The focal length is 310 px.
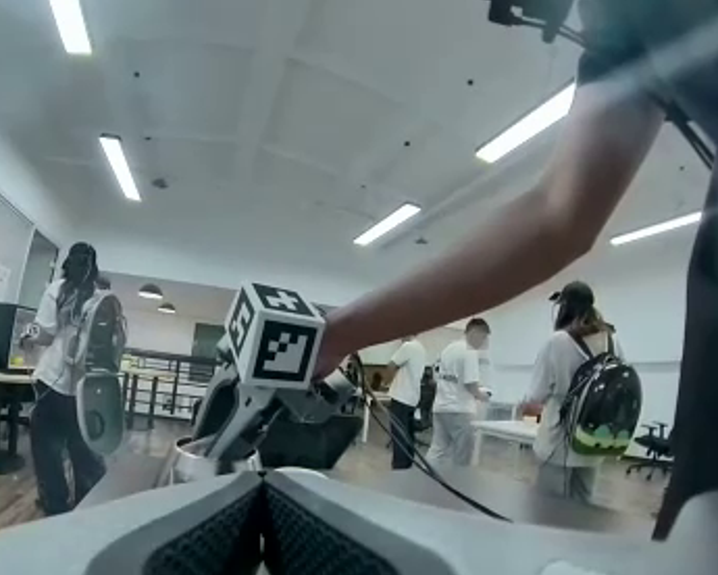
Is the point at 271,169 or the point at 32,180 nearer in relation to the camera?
the point at 32,180

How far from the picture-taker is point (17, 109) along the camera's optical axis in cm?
174.5

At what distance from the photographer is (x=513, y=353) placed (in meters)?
5.950

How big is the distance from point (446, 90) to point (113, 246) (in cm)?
500.8

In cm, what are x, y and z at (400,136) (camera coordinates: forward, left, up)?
(368.1, -54.3, 176.8)

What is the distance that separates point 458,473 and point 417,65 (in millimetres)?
3211

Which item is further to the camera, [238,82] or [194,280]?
[194,280]

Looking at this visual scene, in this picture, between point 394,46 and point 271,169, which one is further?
point 271,169

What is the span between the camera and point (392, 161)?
4.103 meters

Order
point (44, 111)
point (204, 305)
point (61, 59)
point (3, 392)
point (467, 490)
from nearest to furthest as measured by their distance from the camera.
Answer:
point (467, 490) → point (3, 392) → point (61, 59) → point (44, 111) → point (204, 305)

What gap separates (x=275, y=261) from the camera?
17.271 feet

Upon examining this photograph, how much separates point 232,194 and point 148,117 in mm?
1888

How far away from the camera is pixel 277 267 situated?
17.279 feet

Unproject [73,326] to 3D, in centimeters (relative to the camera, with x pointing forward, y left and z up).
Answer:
(115.6, 142.1, -17.1)

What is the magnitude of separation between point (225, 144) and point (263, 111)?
81.6cm

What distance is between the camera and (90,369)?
1172 mm

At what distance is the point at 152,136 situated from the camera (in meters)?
3.325

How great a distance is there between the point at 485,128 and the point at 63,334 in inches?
165.44

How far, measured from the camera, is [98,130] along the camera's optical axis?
284.8 centimetres

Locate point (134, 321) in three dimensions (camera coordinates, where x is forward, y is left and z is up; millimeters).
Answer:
(4816, 4128, -586)

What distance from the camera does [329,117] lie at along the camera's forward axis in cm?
342.7

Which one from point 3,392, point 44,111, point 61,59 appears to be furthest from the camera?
point 44,111

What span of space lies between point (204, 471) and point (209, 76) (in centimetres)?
363.6
